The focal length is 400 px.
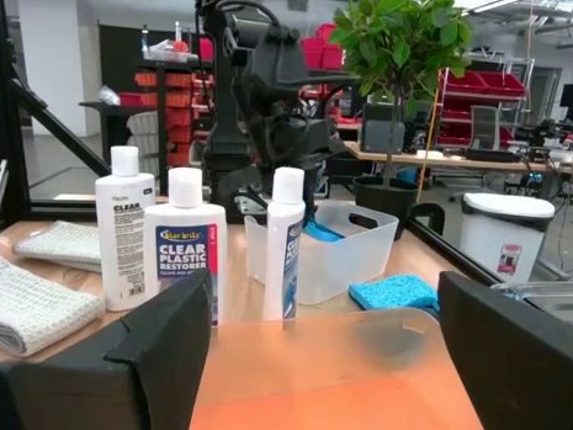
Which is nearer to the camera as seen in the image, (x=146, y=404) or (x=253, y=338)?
(x=146, y=404)

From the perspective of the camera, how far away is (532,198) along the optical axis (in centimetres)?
222.1

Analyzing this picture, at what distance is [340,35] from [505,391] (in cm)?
65.2

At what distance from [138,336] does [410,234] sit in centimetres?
74.1

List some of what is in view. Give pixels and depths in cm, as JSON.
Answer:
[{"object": "sponge", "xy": [325, 229], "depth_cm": 55.7}]

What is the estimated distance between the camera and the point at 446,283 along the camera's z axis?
0.102m

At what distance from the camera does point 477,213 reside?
6.937 feet

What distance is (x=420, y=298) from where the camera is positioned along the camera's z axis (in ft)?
1.568

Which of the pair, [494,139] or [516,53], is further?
[516,53]

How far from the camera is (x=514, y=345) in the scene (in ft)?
0.245

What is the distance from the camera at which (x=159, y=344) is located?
0.231ft

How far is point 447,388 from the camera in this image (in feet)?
1.137

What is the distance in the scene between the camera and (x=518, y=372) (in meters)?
0.074

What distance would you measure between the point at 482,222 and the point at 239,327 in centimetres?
208.8

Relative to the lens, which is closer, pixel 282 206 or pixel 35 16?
pixel 282 206

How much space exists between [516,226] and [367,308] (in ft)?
6.285

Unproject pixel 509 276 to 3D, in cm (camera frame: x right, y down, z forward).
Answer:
(122.3, 33.9, 215.5)

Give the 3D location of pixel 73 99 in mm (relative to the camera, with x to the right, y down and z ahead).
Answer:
(-2633, -1428, 4928)
